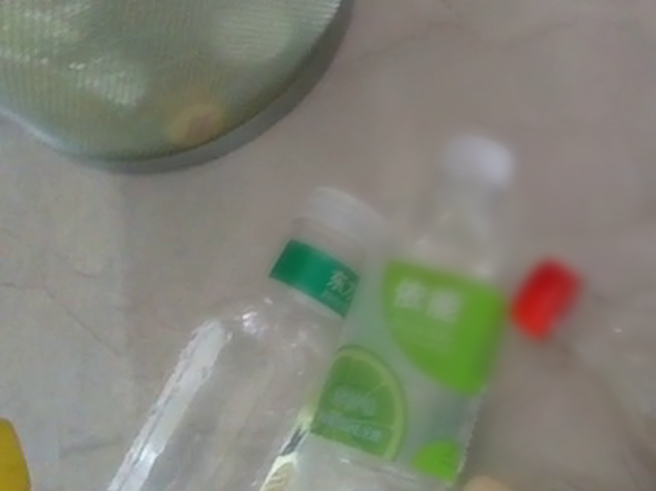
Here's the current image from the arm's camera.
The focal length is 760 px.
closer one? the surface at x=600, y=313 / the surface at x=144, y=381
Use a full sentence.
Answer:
Looking at the surface at x=600, y=313 and the surface at x=144, y=381, what sits nearer the lens is the surface at x=600, y=313.
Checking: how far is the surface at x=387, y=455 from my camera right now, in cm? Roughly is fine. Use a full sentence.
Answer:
The surface at x=387, y=455 has a depth from the camera of 28cm.
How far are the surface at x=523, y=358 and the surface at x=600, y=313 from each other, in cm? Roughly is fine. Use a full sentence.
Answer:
A string stretched from the surface at x=523, y=358 to the surface at x=600, y=313 would measure 5cm.
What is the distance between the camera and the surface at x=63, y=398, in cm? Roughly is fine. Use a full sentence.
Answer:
The distance between the lens and the surface at x=63, y=398 is 39cm.
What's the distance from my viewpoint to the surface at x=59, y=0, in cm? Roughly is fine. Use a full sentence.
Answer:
Along the camera's viewing axis, the surface at x=59, y=0 is 27cm out.
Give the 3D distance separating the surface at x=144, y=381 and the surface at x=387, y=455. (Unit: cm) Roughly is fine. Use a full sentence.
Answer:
Measured point to point, the surface at x=144, y=381 and the surface at x=387, y=455 are 15cm apart.
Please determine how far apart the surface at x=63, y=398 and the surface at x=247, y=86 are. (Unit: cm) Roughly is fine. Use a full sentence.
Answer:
From the surface at x=63, y=398 to the surface at x=247, y=86 it is 17cm.
